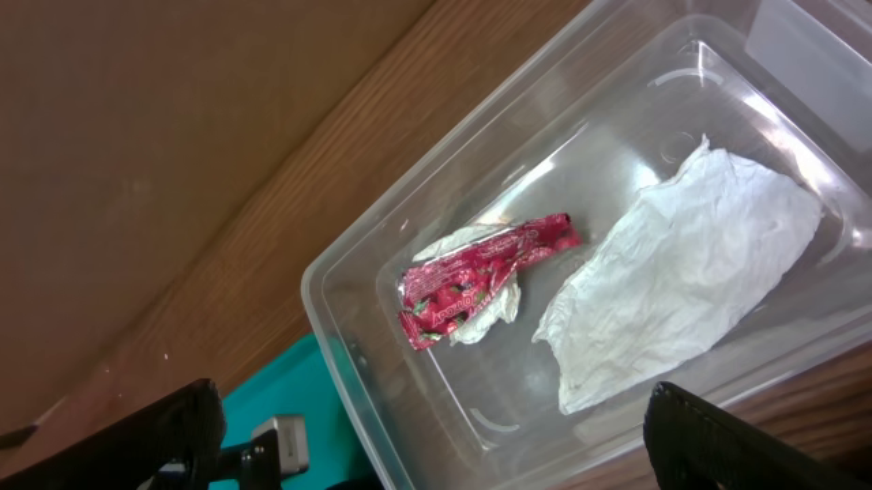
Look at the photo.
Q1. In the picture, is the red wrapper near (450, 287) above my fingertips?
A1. Yes.

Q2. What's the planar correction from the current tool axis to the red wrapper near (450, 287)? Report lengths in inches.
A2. 0.5 inches right; 3.5 inches down.

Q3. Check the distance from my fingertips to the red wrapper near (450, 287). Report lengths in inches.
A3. 8.8 inches.

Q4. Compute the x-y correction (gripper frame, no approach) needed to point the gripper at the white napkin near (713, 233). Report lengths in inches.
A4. 6.6 inches right; 1.3 inches down.

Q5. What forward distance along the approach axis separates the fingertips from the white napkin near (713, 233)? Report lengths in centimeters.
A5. 17.2 centimeters.

